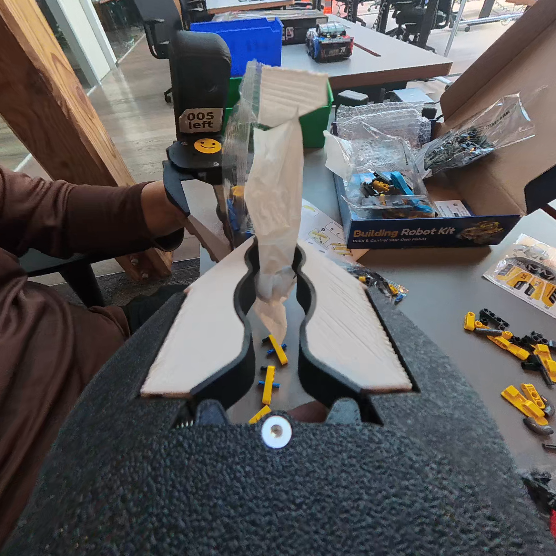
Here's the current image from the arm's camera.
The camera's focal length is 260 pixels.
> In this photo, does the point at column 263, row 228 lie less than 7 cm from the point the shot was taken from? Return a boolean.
false
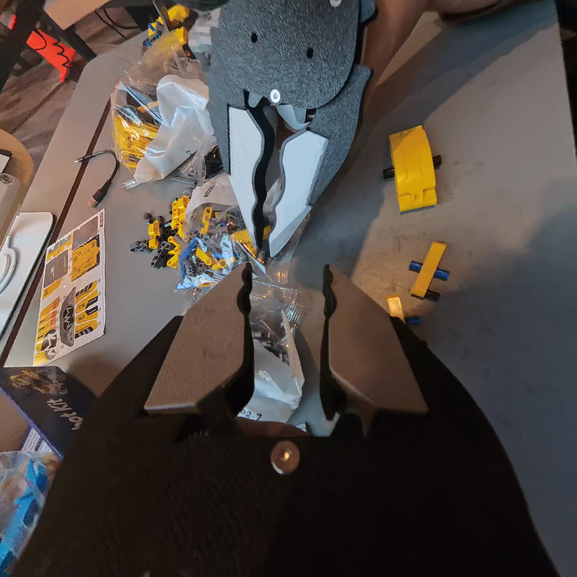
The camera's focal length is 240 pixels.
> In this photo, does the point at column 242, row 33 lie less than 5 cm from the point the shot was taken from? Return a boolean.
false
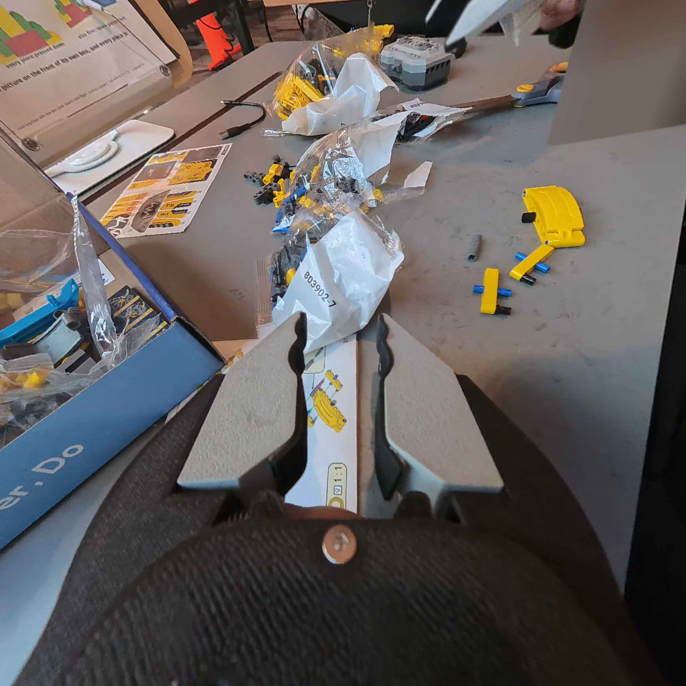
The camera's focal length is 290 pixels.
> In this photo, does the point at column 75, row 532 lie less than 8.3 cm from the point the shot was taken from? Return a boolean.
false
